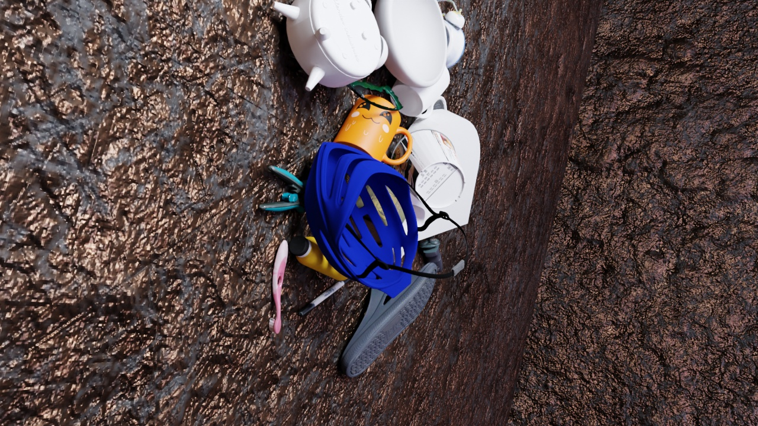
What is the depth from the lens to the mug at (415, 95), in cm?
97.8
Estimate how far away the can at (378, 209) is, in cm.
90.4
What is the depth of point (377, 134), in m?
0.80
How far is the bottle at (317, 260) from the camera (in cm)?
82.1
